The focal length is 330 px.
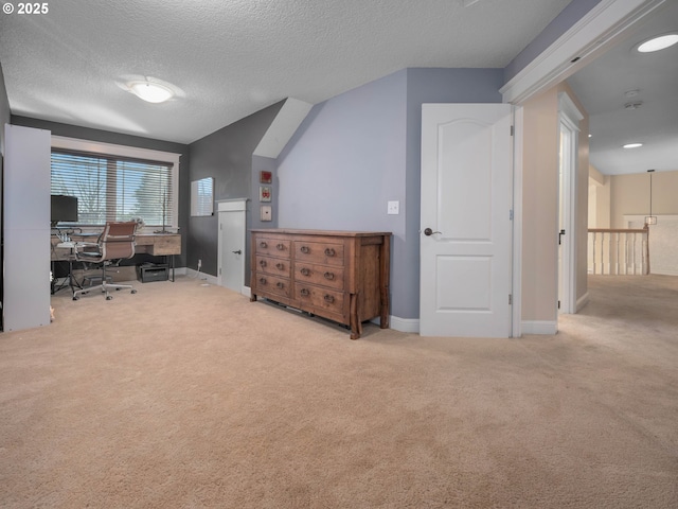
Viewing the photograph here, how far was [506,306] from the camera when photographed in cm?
293

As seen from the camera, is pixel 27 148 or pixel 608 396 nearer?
pixel 608 396

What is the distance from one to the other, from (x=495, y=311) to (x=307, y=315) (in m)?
1.85

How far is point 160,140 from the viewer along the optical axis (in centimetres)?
604

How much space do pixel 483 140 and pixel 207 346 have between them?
2.89 metres

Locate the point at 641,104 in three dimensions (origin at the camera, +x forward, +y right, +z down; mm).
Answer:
(4074, 3681, -1824)

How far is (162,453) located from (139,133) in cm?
572

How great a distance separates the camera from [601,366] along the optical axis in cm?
237

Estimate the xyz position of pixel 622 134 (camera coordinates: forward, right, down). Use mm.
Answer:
(5340, 4520, -1918)

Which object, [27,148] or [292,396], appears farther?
[27,148]

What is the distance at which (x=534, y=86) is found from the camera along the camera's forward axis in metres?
2.57

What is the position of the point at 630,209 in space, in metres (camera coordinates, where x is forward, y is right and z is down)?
(8.66, 7.55, -1.16)

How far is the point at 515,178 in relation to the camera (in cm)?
291

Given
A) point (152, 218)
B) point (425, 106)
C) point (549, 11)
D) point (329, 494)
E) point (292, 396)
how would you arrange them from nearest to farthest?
point (329, 494)
point (292, 396)
point (549, 11)
point (425, 106)
point (152, 218)

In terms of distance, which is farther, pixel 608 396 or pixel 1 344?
pixel 1 344

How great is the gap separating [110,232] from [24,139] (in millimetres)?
1601

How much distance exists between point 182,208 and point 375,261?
4.69 meters

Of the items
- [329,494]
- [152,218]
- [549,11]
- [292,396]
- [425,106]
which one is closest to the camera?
[329,494]

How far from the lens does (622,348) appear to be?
2740 millimetres

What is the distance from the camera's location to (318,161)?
404 cm

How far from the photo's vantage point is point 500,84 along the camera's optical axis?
9.92 feet

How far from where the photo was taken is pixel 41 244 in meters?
3.09

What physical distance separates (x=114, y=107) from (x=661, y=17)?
220 inches
